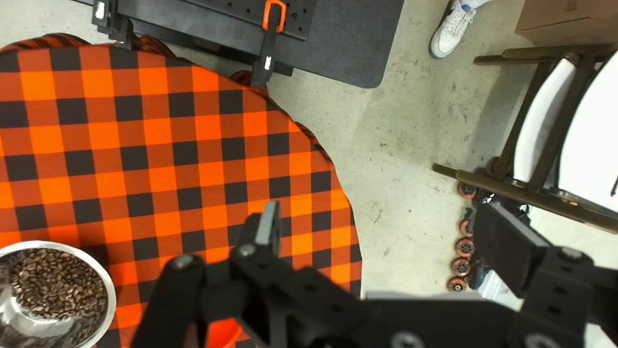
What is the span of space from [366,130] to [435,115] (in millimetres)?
331

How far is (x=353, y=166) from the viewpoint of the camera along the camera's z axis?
151.7 cm

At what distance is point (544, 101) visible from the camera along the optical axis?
1033 mm

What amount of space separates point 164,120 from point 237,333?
411 millimetres

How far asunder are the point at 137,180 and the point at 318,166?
1.031ft

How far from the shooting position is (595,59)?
962 millimetres

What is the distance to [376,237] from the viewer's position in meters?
1.62

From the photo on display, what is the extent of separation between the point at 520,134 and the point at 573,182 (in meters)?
0.21

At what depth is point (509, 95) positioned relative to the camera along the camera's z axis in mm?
1622

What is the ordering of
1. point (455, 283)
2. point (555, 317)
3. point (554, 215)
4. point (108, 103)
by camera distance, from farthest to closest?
point (554, 215) → point (455, 283) → point (108, 103) → point (555, 317)

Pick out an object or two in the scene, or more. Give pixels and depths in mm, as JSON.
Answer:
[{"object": "floor", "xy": [400, 169], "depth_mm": 1575}]

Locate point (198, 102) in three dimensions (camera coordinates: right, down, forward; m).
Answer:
(-0.184, -0.120, 0.590)

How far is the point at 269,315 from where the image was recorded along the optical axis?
0.325 feet

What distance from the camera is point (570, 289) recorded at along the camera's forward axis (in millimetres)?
92

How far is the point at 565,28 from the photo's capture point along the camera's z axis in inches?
52.23

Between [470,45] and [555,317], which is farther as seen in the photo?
[470,45]

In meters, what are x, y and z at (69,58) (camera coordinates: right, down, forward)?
(-0.360, -0.175, 0.532)

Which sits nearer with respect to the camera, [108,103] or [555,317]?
[555,317]
